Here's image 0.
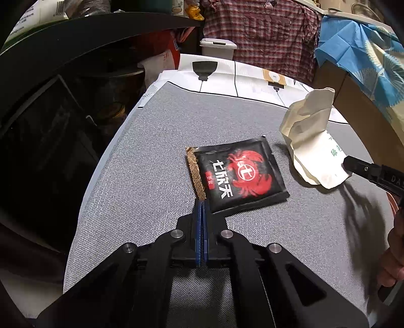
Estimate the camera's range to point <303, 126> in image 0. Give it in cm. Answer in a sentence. From the lens, point <303, 126> in image 0 is about 16.2 centimetres away.
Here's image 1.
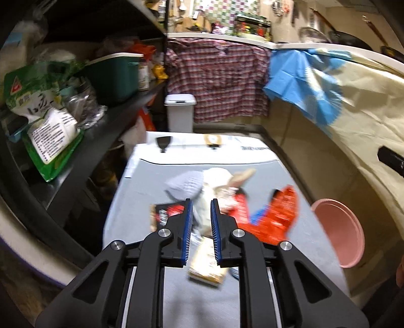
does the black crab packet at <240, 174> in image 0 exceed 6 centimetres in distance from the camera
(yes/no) yes
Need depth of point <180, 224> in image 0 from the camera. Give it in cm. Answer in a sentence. Point <180, 224> in image 0 is at a depth of 8.8 centimetres.
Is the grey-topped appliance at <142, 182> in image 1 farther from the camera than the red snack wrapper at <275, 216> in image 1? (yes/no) yes
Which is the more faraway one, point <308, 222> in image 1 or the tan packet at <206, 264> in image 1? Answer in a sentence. When point <308, 222> in image 1 and the tan packet at <206, 264> in image 1 are compared by camera distance, the farther is point <308, 222> in image 1.
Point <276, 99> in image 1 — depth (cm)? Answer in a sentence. The estimated depth of point <276, 99> in image 1 from the camera is 100.2 centimetres.
